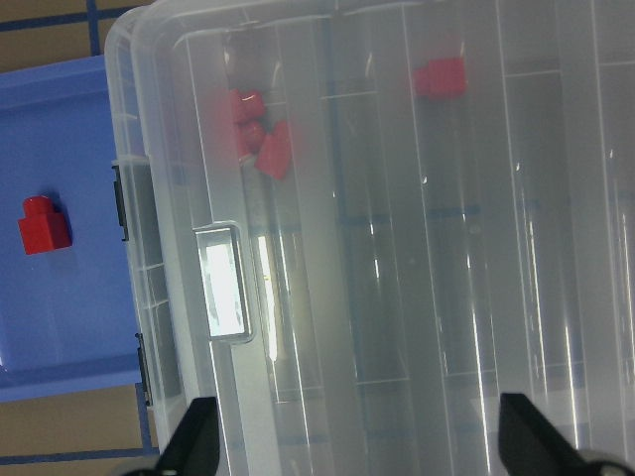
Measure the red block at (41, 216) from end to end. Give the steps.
Real size ≈ 6.1 cm
Edge pixels: (36, 195), (49, 251)
Apparent size = sqrt((49 - 36)^2 + (251 - 195)^2) = 57 px
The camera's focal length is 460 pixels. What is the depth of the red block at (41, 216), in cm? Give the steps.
Depth = focal length * real size / apparent size = 460 * 6.1 / 57 = 49.2 cm
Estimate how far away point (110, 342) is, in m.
0.499
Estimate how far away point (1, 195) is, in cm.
49.2
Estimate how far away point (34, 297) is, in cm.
49.9
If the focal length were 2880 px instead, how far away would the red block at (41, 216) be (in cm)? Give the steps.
Depth = focal length * real size / apparent size = 2880 * 6.1 / 57 = 308.2 cm
